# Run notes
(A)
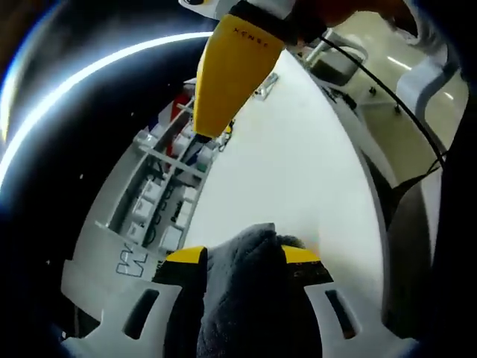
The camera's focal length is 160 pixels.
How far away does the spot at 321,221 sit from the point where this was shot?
Around 12.8 centimeters.
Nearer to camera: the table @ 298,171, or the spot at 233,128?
The table @ 298,171.
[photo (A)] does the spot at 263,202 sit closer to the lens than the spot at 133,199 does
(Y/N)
Y.
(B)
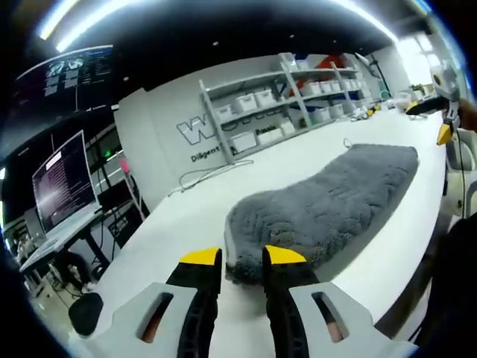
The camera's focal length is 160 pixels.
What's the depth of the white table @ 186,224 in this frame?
Around 36.5 centimeters.
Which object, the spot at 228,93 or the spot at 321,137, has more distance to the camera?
The spot at 228,93.
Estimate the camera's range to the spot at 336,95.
Around 291.7 centimeters.
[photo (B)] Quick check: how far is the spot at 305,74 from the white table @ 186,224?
Around 341.4 centimeters.
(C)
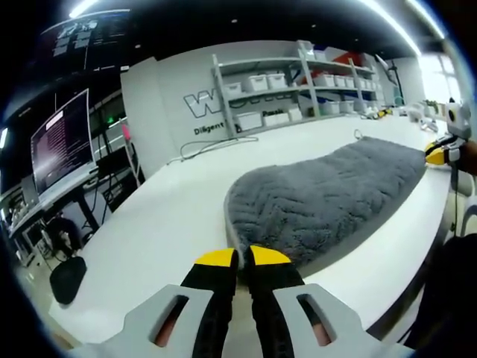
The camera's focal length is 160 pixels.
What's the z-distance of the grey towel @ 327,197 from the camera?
Around 13.8 centimeters.
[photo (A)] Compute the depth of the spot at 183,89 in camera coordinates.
Around 432.2 centimeters.
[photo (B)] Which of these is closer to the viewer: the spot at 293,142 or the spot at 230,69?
The spot at 293,142.
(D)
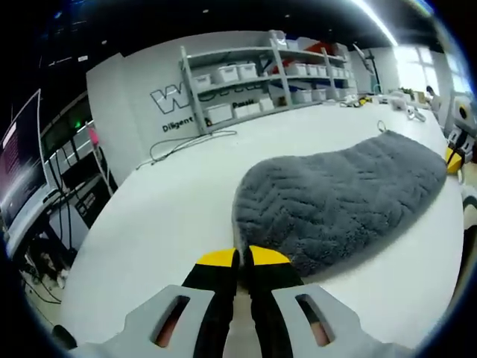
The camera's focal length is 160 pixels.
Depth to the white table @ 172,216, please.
Around 23.0 centimeters.
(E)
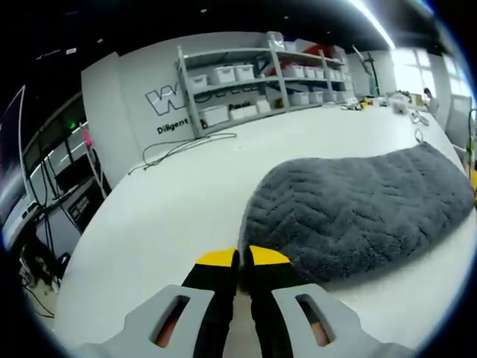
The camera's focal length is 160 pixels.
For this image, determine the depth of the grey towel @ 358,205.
Around 11.0 centimeters.
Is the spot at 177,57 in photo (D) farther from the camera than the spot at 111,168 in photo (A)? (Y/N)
N.
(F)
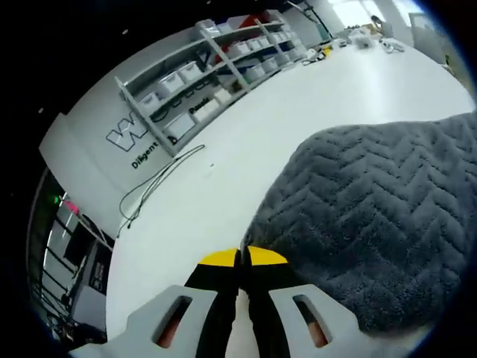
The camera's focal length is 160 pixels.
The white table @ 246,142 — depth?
Around 34.4 centimeters.
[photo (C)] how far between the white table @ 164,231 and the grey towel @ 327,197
Around 22.3 centimeters.
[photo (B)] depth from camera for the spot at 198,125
Around 267.2 centimeters.
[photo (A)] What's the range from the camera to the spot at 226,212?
Around 41.6 centimeters.
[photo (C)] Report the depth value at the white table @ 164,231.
Around 21.2 centimeters.
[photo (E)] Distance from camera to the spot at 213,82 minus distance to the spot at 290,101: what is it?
Around -95.7 centimeters.
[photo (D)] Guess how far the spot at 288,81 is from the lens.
Around 288.3 centimeters.
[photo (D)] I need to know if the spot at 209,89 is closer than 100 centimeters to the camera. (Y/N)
N.
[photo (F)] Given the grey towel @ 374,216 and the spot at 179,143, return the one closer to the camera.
The grey towel @ 374,216.
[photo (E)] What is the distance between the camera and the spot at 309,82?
Around 312.4 centimeters.
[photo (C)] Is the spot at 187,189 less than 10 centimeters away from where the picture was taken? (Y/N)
N.
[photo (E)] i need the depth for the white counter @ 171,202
Around 26.6 centimeters.
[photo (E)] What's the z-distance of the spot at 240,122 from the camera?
Around 233.2 centimeters.
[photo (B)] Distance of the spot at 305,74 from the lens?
Around 252.6 centimeters.
